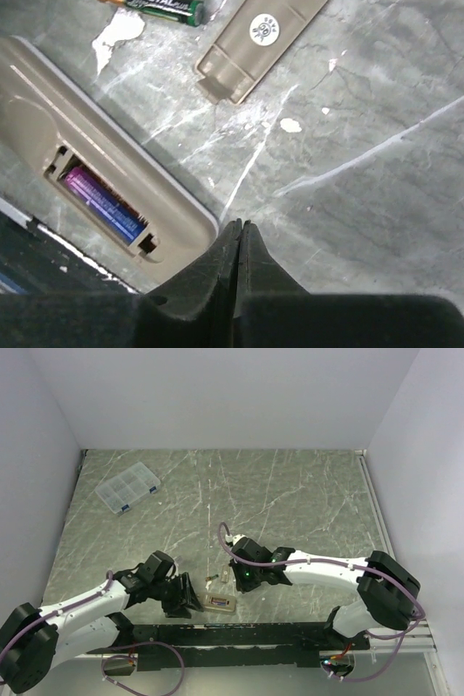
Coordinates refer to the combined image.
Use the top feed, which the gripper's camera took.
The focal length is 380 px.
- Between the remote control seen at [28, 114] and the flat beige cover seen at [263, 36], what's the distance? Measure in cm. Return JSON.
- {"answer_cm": 10.9}
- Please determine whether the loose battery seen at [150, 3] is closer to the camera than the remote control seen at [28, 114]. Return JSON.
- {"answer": true}
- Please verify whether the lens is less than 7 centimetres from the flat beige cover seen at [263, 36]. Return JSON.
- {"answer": false}
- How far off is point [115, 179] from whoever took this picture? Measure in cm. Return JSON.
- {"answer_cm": 16.6}
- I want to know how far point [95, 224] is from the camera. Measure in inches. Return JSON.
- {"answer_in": 7.1}
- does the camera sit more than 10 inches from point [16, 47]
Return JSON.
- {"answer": false}
